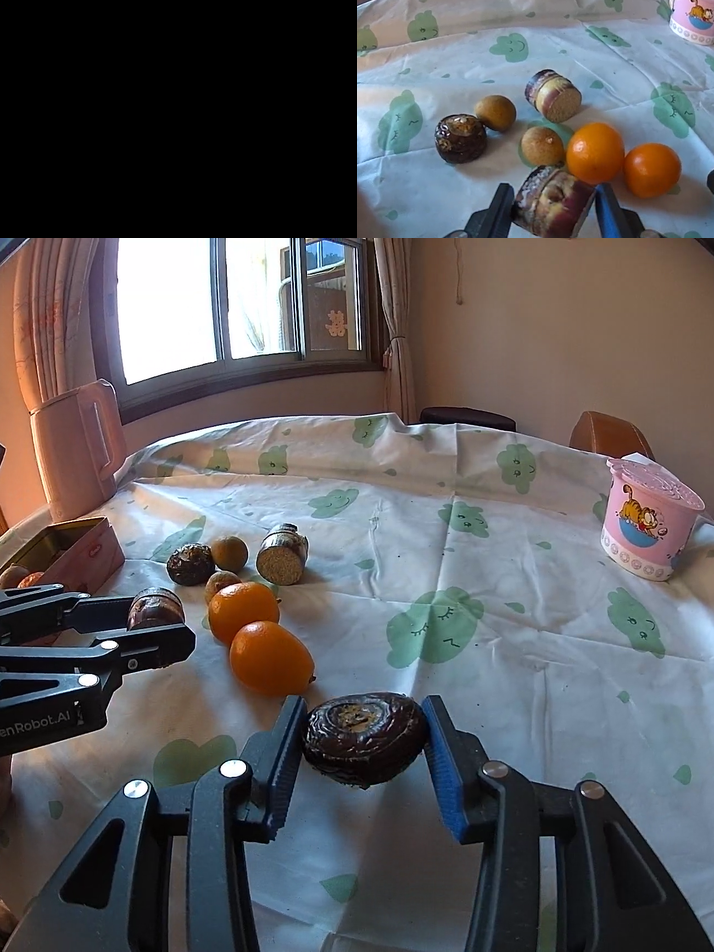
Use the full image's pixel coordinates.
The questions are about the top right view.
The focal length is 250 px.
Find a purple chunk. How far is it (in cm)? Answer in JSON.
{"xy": [553, 206], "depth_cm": 9.8}
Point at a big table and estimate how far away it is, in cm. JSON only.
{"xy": [601, 60], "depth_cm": 24.9}
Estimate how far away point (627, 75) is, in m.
0.23
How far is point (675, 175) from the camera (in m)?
0.14
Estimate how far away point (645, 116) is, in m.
0.20
